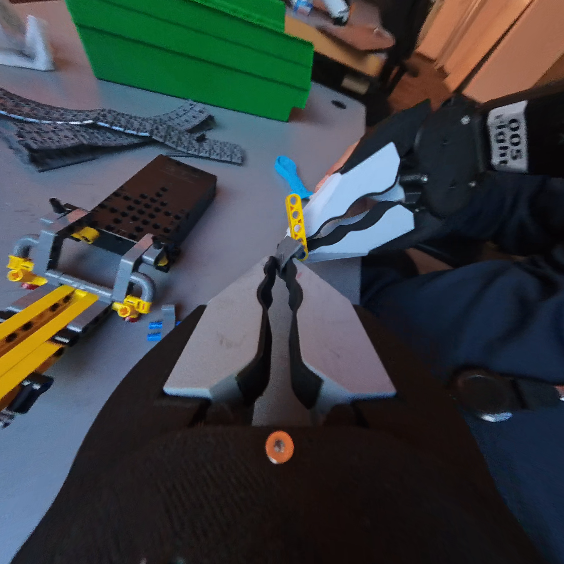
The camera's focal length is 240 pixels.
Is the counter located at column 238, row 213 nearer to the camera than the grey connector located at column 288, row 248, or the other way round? grey connector
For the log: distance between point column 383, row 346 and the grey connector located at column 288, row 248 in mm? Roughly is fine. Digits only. 84
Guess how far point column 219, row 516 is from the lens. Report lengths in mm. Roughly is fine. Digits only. 41
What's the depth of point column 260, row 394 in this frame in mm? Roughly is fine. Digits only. 77
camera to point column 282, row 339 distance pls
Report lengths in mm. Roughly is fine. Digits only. 182
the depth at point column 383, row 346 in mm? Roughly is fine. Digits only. 77
